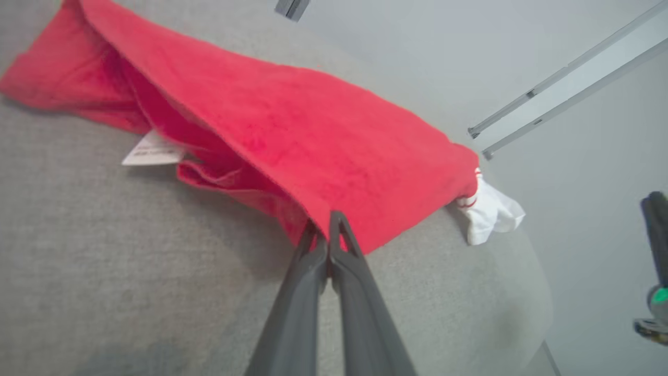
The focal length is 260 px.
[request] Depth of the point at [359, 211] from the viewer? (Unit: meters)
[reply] About 0.170 m
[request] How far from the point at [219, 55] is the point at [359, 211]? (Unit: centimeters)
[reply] About 13.2 cm
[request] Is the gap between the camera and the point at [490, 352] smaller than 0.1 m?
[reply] No
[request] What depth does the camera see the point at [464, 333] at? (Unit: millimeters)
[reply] About 225 mm
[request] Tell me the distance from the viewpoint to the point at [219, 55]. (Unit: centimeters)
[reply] About 15.8 cm
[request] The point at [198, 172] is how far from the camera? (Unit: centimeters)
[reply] About 12.7 cm
